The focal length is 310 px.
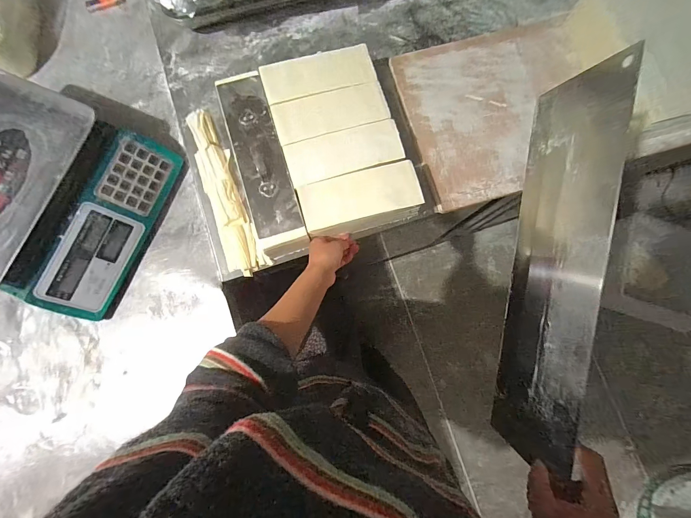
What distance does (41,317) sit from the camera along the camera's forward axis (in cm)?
55.6

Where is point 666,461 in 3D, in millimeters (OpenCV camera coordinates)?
(1229, 774, 1198)

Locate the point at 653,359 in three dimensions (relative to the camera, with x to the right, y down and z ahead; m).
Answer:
(1.367, 0.444, 1.390)

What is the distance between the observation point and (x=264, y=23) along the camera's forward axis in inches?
26.64

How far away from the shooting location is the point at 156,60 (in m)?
0.674

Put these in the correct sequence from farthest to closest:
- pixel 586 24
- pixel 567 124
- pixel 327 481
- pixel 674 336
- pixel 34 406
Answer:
pixel 674 336 → pixel 586 24 → pixel 34 406 → pixel 567 124 → pixel 327 481

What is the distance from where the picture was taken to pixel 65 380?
1.785ft

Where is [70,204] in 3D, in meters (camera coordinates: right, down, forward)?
(-0.463, -0.092, 0.528)

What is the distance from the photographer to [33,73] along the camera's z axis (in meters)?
0.642

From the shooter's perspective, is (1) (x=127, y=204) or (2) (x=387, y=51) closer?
(1) (x=127, y=204)

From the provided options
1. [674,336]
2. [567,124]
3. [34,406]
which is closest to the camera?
[567,124]

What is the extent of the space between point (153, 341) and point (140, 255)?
0.165 meters

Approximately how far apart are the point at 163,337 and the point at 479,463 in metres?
1.267

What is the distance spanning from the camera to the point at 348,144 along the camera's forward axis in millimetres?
566

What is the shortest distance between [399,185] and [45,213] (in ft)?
1.915

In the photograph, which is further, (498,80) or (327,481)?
(498,80)

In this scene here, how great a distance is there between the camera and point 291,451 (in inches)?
8.74

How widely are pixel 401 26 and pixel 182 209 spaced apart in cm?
60.4

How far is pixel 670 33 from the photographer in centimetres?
69.7

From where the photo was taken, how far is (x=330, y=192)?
0.546m

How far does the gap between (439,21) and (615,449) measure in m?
1.722

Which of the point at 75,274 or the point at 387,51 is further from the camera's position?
the point at 387,51

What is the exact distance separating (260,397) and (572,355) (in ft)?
1.083
